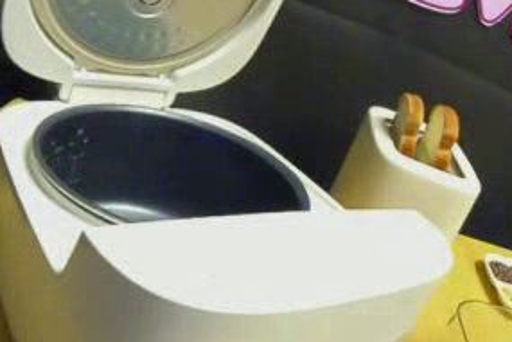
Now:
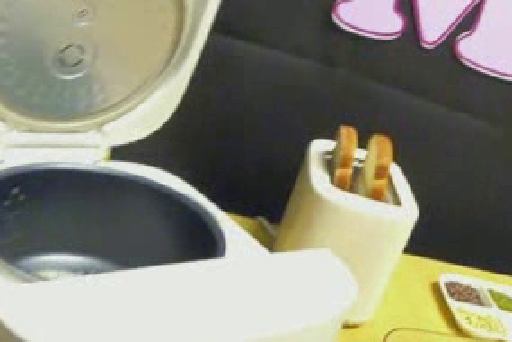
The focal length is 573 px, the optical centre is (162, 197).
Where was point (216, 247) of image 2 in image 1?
[298, 201]
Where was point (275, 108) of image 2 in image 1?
[329, 73]
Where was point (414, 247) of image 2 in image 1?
[466, 222]
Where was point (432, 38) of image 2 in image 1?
[491, 16]
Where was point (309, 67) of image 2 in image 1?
[367, 35]
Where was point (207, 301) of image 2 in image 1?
[317, 252]
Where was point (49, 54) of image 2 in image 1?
out of view
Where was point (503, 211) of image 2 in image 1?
out of view
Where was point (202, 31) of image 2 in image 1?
out of view
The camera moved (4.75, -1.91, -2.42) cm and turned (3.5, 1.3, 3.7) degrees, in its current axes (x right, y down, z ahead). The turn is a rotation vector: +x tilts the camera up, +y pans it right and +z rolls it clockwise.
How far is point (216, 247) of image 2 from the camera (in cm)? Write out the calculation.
Same point in image 1: (298, 201)
Lens distortion: too large to triangulate
Depth ≈ 43.7 cm
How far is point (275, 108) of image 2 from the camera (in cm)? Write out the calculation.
Same point in image 1: (329, 73)
Lens distortion: too large to triangulate
Depth ≈ 81.3 cm
